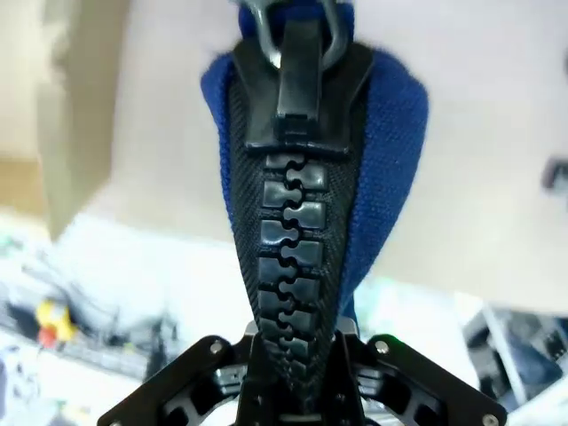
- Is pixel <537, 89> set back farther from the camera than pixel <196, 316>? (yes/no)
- No.
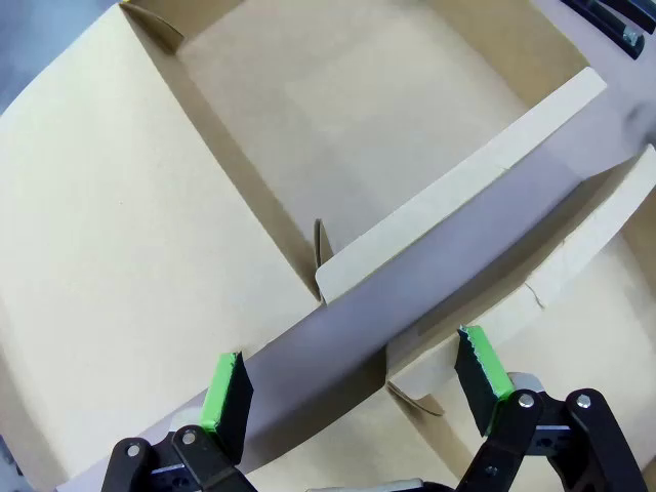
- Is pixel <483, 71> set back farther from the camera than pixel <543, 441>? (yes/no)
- Yes.
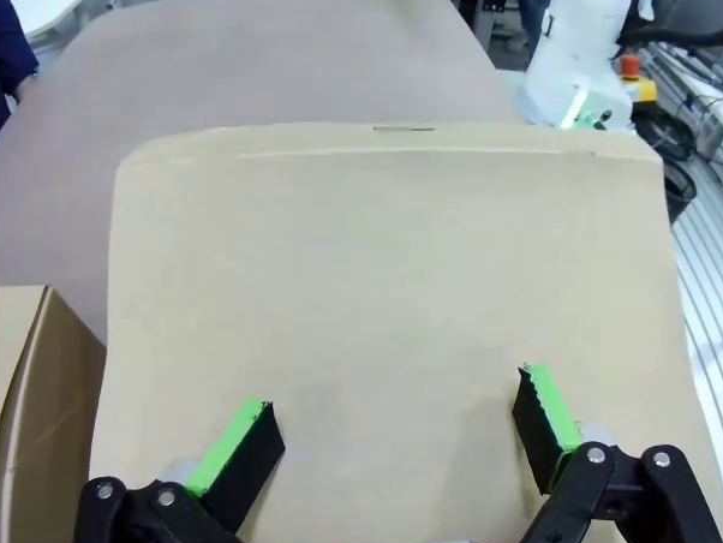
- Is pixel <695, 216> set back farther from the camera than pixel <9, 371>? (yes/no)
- Yes.
